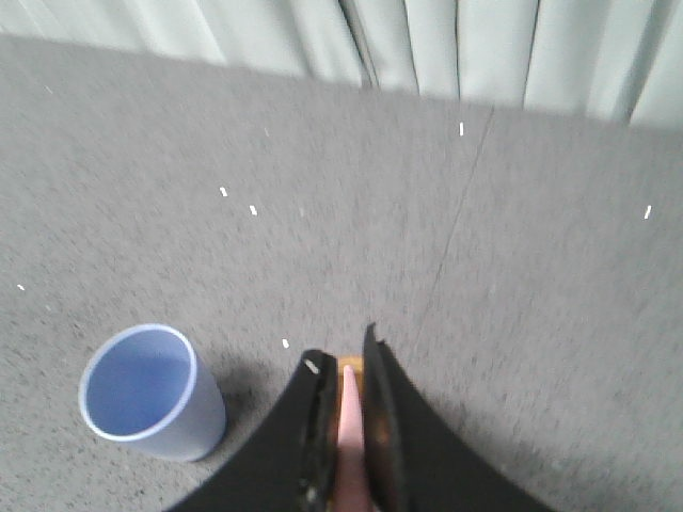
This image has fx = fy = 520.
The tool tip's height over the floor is 309mm.
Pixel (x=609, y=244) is 0mm above the floor.
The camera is 421mm above the floor.
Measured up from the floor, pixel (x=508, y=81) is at 36mm.
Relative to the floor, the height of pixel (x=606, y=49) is 85mm.
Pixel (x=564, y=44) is 89mm above the floor.
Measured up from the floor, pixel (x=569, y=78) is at 48mm.
